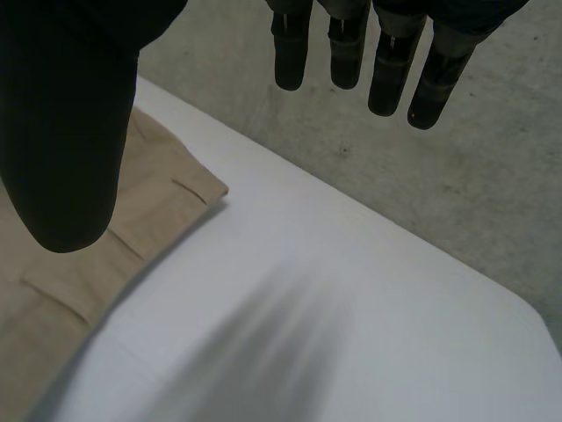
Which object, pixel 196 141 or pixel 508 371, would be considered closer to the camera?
pixel 508 371

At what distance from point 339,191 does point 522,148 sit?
1.058 feet

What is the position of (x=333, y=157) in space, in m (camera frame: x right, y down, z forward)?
(0.113, -0.103, 0.710)

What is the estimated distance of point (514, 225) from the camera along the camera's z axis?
0.607 m

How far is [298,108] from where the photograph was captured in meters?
0.713

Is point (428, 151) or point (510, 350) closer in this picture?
point (510, 350)

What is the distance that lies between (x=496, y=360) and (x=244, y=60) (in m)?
0.683

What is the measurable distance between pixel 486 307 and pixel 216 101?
2.171 ft

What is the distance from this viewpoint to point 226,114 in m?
0.784

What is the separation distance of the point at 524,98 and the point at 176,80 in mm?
699

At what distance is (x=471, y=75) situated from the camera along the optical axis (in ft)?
1.881

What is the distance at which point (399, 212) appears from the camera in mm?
684

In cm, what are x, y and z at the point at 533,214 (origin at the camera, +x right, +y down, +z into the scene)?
(44.0, 1.2, 59.0)

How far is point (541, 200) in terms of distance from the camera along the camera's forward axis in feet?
1.901

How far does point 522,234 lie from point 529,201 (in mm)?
60

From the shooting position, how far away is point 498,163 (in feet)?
1.940

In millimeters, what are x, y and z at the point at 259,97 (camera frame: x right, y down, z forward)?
(-40, -238, 741)

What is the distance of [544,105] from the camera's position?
544 millimetres

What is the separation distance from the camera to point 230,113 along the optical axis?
78.0cm

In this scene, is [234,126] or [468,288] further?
[234,126]

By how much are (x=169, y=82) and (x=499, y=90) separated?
685 millimetres
